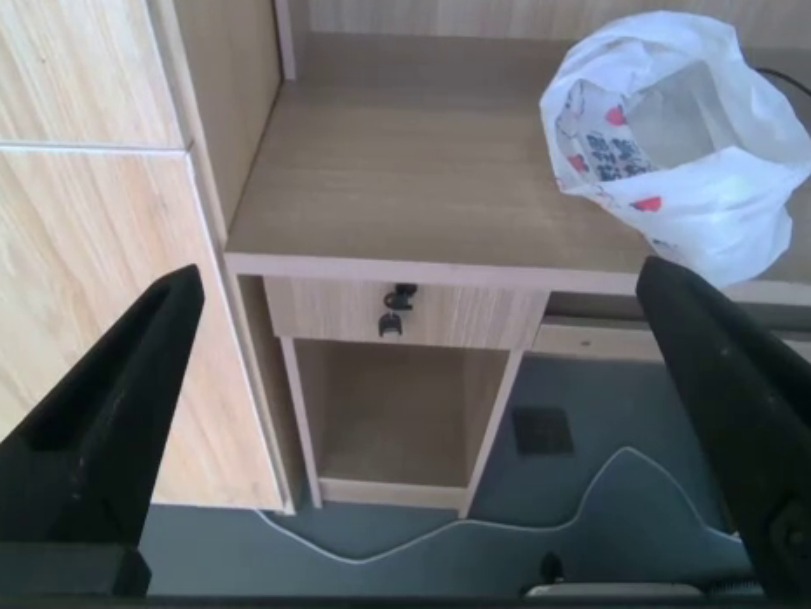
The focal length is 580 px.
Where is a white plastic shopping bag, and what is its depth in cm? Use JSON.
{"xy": [681, 143], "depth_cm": 62.3}
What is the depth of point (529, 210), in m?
0.554
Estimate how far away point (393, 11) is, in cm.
75.3
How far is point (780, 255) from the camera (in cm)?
52.0
